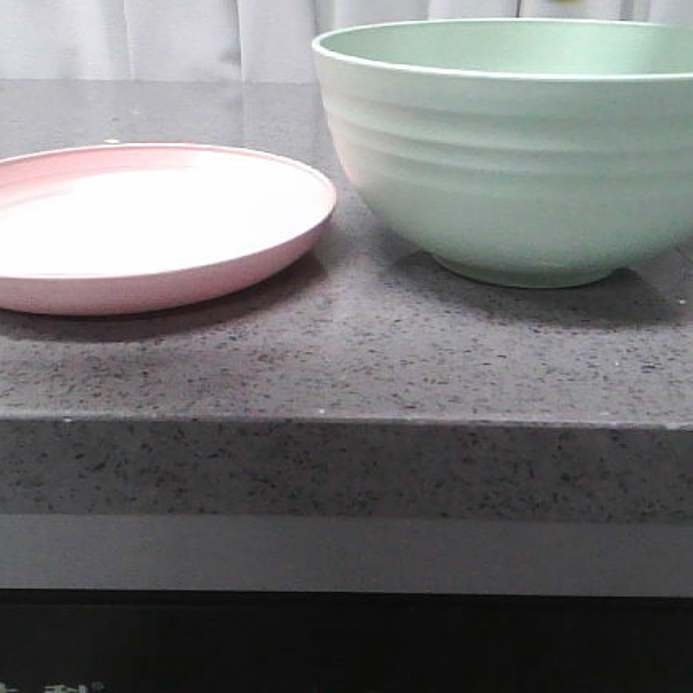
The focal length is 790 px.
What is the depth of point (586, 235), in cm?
28.6
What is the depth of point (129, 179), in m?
0.45
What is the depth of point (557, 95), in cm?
25.4
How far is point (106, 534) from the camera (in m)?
0.29
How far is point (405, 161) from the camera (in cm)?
29.2
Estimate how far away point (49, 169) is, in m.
0.44
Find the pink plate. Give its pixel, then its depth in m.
(7, 232), 0.400 m
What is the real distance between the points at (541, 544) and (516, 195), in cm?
12.9
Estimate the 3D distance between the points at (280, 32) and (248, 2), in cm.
4.3
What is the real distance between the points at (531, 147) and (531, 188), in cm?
1.6
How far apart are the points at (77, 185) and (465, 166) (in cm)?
25.3
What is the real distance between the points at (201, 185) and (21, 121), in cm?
50.9
